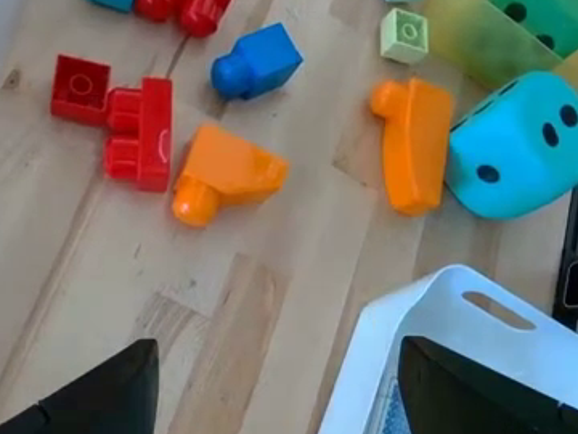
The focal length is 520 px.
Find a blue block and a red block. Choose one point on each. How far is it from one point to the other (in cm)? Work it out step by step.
Blue block: pixel (254, 69), depth ≈ 34.3 cm
Red block: pixel (79, 82), depth ≈ 31.2 cm
Gap across the image ≈ 10.8 cm
Depth gap = 34.3 − 31.2 = 3.1 cm
Straight-line distance = √(gap across the image² + depth gap²) = √(10.8² + 3.1²) = 11.2 cm
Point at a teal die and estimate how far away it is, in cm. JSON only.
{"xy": [525, 139], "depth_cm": 35.1}
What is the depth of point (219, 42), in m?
0.373
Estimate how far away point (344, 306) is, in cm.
36.7
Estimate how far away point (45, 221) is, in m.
0.309
